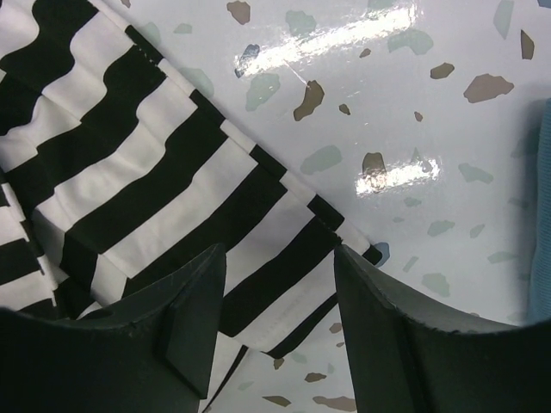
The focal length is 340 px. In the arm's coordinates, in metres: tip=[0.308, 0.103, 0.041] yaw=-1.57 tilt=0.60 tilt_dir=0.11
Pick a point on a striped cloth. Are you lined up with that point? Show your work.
Striped cloth: pixel (129, 172)
Where the gripper would land if lowered straight down: (283, 231)
Error right in the picture: about -0.079 m
Error up in the picture: about 0.031 m
Picture right, in the arm's axes = (cos(yaw), sin(yaw)) = (cos(-1.57), sin(-1.57)) = (0.001, -1.000)
Picture up, in the arm's axes = (-sin(yaw), cos(yaw)) = (1.000, 0.001)
Move = error right * picture right + error up * picture up = -0.079 * (0.001, -1.000) + 0.031 * (1.000, 0.001) = (0.031, 0.079) m
Goal = tip + move = (0.308, 0.103) + (0.031, 0.079) = (0.339, 0.182) m
Length of the move = sqrt(0.031^2 + 0.079^2) = 0.085 m
Lined up (within 0.02 m)? 0.085 >= 0.02, so no
